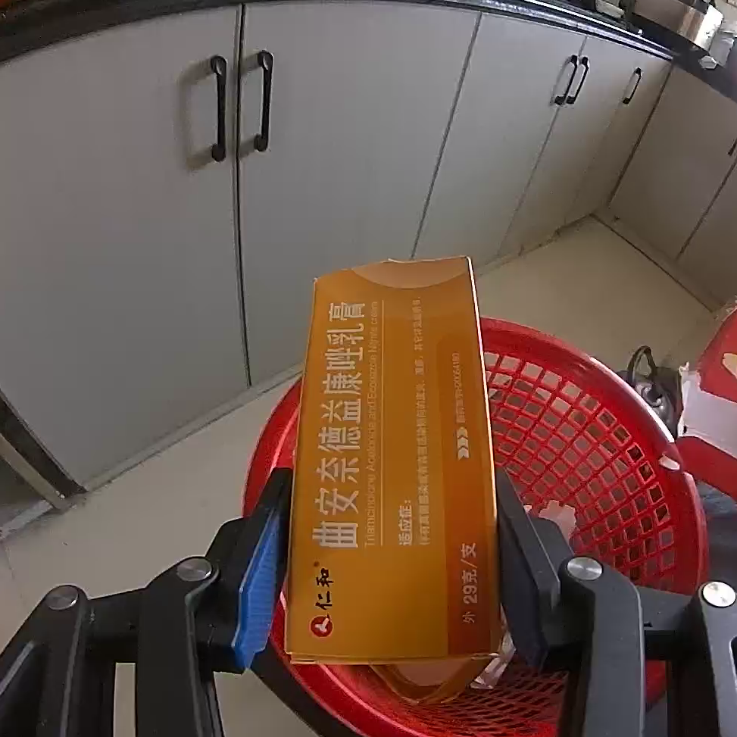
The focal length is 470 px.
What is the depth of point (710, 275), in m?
1.423
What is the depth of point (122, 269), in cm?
49.1
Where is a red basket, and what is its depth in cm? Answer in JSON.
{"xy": [575, 437], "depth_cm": 24.8}
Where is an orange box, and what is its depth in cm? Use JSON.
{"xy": [394, 519], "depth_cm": 9.8}
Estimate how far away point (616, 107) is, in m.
1.103
